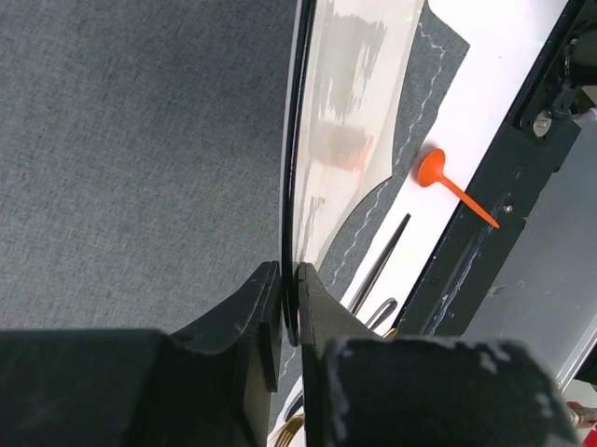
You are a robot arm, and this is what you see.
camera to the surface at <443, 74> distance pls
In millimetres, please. The camera is 339 millimetres from the surface at <443, 74>.
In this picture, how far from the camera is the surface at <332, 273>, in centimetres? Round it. About 37 centimetres.
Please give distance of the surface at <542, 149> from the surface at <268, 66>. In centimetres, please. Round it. Straight line: 36 centimetres.
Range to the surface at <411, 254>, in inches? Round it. Roughly 16 inches.
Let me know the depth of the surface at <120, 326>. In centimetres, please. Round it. Maybe 29 centimetres.
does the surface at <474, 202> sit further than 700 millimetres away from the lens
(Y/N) N.
